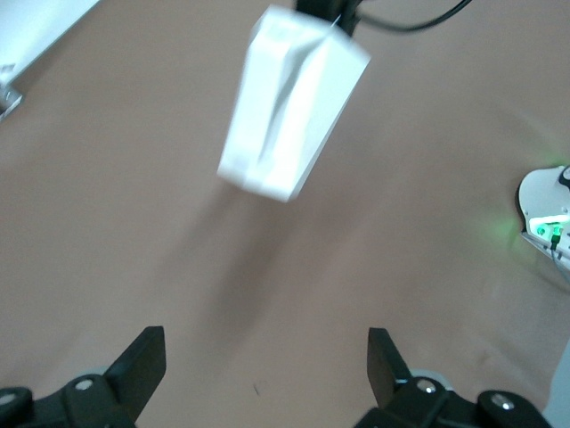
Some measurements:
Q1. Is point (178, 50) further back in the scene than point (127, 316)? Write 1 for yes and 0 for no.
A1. 1

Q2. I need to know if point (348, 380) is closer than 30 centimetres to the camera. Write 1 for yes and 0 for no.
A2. 0

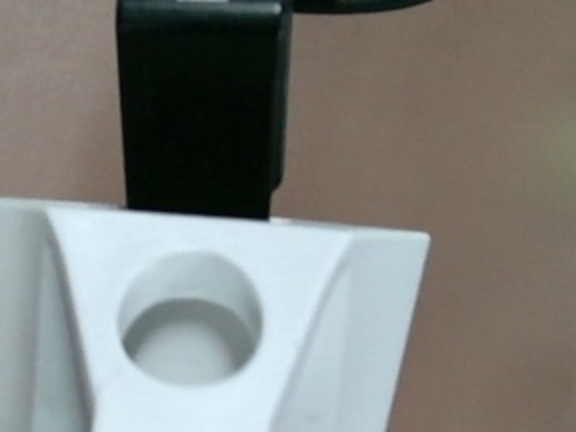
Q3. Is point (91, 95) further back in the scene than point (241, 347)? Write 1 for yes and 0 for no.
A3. 1

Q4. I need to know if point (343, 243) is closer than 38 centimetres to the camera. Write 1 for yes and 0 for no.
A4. 1

